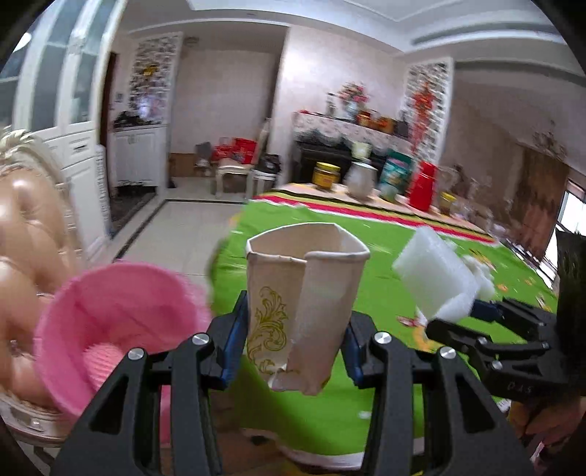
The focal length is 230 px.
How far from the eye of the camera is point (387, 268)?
0.447m

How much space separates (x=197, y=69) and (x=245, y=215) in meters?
4.022

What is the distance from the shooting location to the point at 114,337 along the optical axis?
0.895 feet

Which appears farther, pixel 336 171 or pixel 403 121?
pixel 403 121

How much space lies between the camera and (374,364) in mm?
68

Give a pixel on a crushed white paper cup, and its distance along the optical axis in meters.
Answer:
[300,308], 0.085 meters

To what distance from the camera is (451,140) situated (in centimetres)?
291.3

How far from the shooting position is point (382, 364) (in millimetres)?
67

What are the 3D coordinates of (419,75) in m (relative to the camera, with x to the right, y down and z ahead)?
(1.761, -2.300, 2.120)

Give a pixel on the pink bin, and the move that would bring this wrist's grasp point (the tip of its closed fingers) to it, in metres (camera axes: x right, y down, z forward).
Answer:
(110, 322), offset (-0.302, 0.101, 0.136)

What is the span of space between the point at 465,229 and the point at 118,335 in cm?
129.6

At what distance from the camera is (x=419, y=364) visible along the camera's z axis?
0.211 ft

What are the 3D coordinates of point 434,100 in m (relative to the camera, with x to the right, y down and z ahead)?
(1.769, -1.742, 1.975)

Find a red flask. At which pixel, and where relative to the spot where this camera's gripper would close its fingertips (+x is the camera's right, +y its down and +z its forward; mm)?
[425,185], offset (640, -302, 798)

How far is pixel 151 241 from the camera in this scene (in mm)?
1730

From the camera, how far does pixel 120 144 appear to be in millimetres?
2241

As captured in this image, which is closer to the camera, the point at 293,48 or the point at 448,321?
the point at 448,321

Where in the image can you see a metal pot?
(361, 179)

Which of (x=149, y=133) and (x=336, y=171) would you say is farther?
(x=149, y=133)

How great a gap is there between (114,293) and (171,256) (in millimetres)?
1511

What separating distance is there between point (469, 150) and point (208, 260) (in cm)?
459.2
